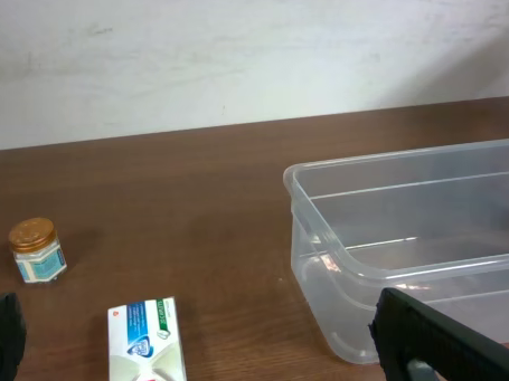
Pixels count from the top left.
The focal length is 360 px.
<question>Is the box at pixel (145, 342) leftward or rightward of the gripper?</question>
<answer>left</answer>
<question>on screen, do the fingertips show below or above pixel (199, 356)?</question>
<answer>Above.</answer>
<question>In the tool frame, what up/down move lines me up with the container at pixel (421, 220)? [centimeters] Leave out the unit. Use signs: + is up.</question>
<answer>-11</answer>
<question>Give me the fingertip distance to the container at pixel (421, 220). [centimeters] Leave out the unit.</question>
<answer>33</answer>
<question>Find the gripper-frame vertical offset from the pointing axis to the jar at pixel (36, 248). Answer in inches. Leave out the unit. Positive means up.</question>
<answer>-5</answer>
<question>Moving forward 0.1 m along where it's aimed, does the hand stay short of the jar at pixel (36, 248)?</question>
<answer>Yes.</answer>
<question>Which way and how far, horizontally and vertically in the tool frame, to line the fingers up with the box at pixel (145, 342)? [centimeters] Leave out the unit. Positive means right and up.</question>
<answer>[-4, -14]</answer>
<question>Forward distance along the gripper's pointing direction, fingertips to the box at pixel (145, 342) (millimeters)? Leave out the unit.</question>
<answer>104</answer>
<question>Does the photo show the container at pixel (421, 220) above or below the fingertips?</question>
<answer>Above.</answer>
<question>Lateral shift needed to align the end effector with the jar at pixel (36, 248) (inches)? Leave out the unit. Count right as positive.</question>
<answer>-6</answer>
